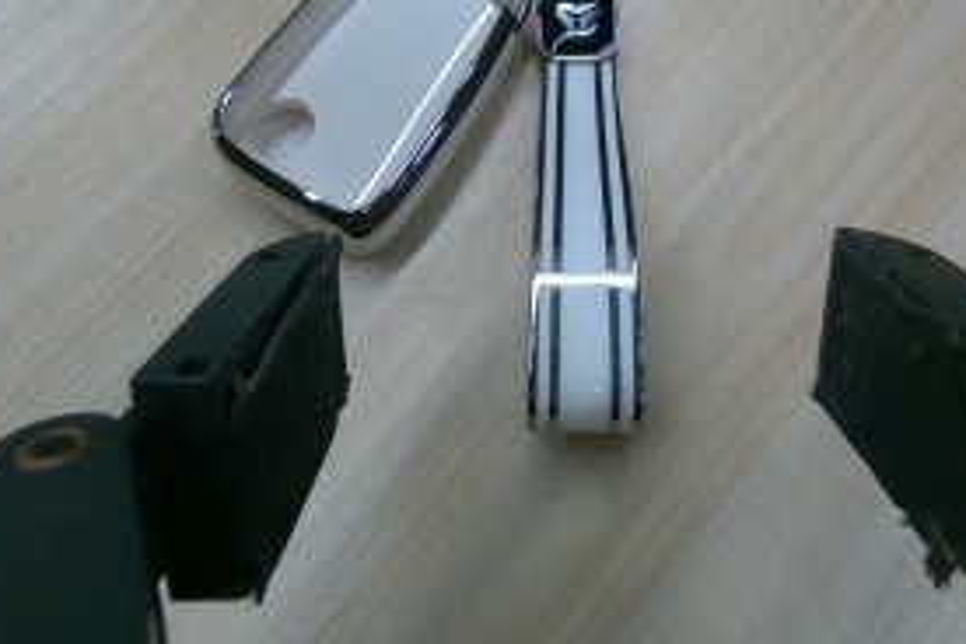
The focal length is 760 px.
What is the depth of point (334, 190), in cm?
13.6
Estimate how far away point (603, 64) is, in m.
0.148
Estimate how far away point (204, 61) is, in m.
0.160
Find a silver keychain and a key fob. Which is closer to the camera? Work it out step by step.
Silver keychain: at (582, 400), depth: about 11.6 cm
Key fob: at (351, 103), depth: about 14.1 cm
Compare the depths: 11.6 < 14.1
Closer to the camera: silver keychain
